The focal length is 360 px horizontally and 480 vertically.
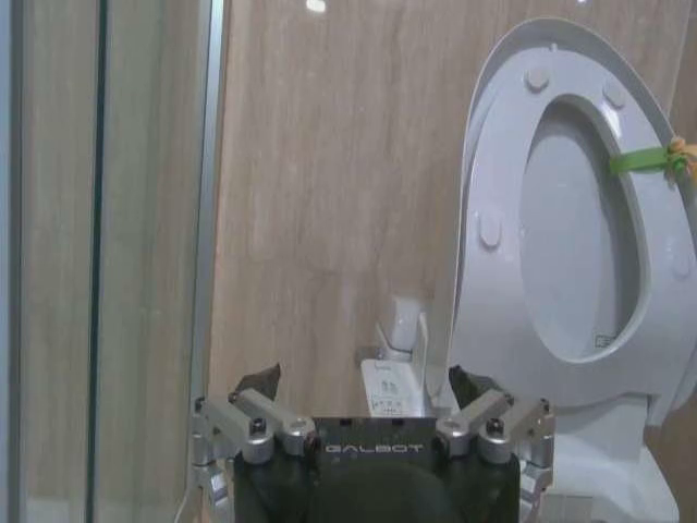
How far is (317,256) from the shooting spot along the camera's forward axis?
31.25 inches

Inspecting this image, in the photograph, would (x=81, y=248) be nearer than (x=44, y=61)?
No

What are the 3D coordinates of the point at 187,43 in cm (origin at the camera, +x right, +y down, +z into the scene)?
(-29.2, -29.9, 63.1)

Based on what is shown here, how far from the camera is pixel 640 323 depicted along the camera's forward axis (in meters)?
0.502

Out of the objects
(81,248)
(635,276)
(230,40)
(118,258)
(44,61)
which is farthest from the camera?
(230,40)

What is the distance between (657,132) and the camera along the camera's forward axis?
1.812 ft

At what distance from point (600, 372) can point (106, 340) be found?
0.663 meters

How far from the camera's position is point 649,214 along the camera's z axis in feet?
1.734

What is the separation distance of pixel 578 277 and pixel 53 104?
2.261 feet

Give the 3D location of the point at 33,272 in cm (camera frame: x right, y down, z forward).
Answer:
(-30.2, 0.5, 33.7)

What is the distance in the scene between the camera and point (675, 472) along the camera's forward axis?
2.865 ft

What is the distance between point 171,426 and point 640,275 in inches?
33.41

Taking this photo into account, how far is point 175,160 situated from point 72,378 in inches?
13.21

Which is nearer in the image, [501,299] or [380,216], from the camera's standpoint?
[501,299]

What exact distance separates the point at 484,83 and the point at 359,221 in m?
0.350

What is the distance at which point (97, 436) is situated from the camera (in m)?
0.462

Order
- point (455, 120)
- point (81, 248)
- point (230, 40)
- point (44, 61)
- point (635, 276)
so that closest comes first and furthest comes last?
point (44, 61)
point (81, 248)
point (635, 276)
point (230, 40)
point (455, 120)

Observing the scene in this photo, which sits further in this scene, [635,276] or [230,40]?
[230,40]

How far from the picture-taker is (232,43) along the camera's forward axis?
0.743m

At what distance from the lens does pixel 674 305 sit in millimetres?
509

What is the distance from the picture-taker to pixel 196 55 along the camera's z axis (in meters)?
0.671

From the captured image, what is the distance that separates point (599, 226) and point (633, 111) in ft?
0.464

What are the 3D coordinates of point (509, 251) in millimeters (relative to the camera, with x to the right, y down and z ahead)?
(216, -16, 486)
